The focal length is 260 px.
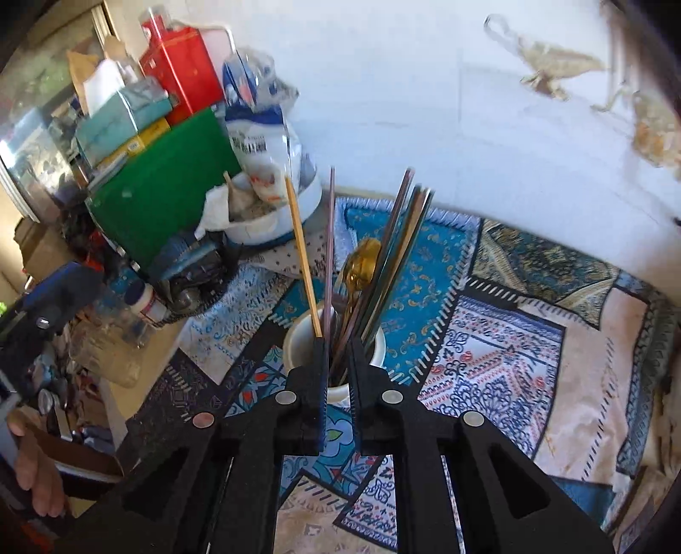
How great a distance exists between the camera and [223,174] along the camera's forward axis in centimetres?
45.0

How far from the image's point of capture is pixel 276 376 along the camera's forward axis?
1.040ft

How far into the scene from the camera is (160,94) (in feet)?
1.009

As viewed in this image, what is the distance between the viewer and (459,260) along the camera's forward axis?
0.357 metres

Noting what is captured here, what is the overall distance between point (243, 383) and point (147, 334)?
0.849 feet

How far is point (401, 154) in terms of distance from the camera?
0.330 metres

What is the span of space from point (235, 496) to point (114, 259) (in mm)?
534

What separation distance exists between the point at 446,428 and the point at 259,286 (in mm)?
382

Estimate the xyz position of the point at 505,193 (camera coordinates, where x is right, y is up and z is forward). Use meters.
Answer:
(0.223, 0.115, 0.274)

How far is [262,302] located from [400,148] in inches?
11.96

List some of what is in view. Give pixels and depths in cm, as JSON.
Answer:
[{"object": "patterned cloth", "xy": [502, 341], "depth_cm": 27.4}, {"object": "white cup", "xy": [379, 343], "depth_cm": 21.9}]

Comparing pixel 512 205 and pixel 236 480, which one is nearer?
pixel 236 480

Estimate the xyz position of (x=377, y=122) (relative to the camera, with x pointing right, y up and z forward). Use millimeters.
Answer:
(61, 217, 308)

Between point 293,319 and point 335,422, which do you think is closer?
point 335,422

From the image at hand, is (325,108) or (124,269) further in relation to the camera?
(124,269)

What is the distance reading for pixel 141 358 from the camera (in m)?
0.381

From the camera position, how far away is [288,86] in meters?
0.281

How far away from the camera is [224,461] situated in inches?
2.40
